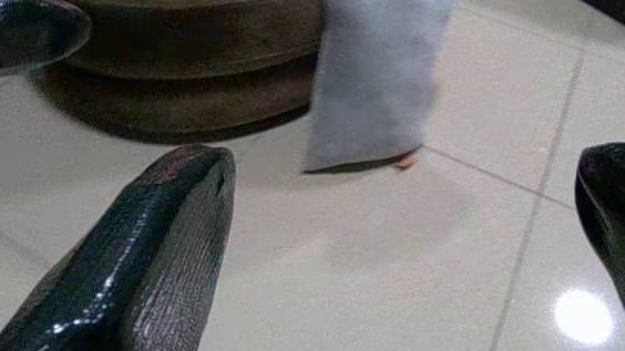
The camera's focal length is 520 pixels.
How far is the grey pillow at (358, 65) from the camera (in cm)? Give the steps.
Physical span ≈ 19.9 cm
Edges: (319, 62), (430, 72)
Span in the image = sqrt((430 - 319)^2 + (72 - 62)^2) = 111 px
Depth = focal length * physical span / span in the image = 520 * 19.9 / 111 = 93.2 cm
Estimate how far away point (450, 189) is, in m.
1.022
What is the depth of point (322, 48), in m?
0.934
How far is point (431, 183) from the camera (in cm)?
103.2
